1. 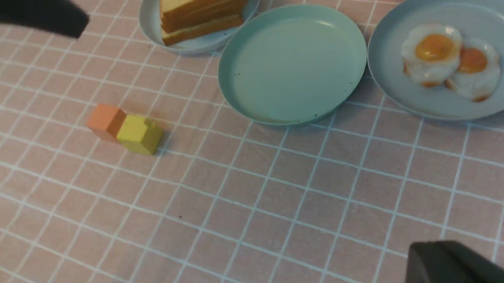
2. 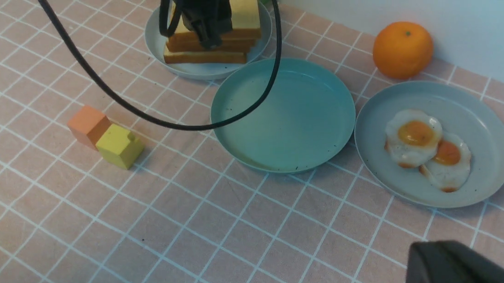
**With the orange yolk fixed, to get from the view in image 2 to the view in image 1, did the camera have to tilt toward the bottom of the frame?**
yes

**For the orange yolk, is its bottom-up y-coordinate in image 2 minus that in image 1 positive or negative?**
negative

